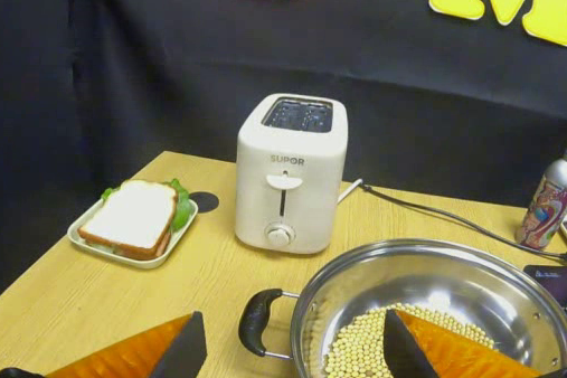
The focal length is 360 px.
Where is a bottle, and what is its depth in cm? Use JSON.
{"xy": [558, 187], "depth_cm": 41.0}
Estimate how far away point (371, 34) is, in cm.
59.3
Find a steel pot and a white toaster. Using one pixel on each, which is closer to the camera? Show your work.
Steel pot: pixel (444, 276), depth: about 34.2 cm
White toaster: pixel (294, 128), depth: about 40.3 cm
Depths: 34.2 < 40.3
Closer to the camera: steel pot
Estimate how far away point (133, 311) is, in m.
0.30
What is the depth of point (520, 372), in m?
0.09
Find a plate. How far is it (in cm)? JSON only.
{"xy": [76, 239], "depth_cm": 35.6}
